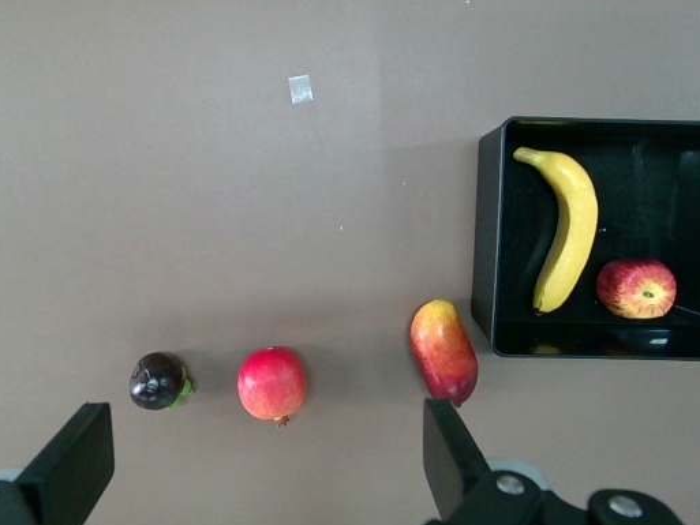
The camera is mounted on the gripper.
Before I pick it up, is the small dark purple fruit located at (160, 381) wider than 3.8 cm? Yep.
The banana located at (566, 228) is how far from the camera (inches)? Roughly 23.1 in.
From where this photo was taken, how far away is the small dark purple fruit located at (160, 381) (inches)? Roughly 22.9 in.
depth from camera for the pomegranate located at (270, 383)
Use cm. Roughly 56.8 cm.
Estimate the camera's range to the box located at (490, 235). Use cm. Roughly 55.1 cm.
